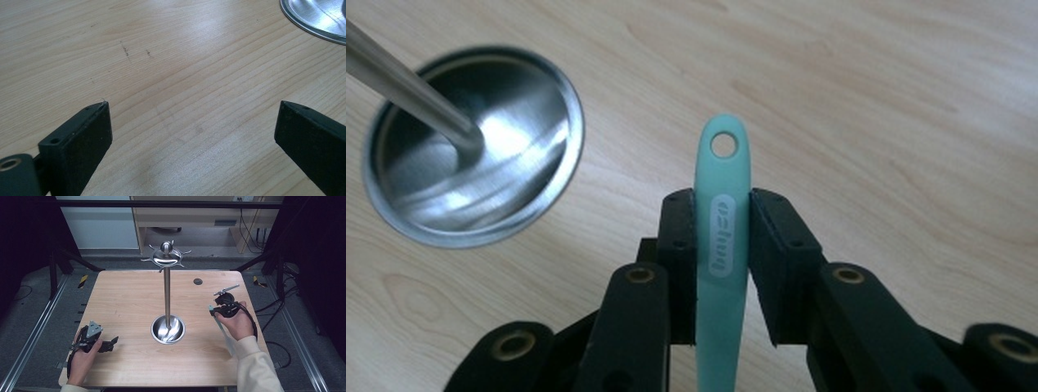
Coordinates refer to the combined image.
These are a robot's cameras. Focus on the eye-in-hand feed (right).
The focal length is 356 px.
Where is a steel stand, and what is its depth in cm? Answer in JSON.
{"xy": [472, 178], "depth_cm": 23.0}
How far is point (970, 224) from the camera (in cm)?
21.9
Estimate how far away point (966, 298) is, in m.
0.207
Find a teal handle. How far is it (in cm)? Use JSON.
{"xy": [722, 246], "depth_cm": 10.4}
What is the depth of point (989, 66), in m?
0.248
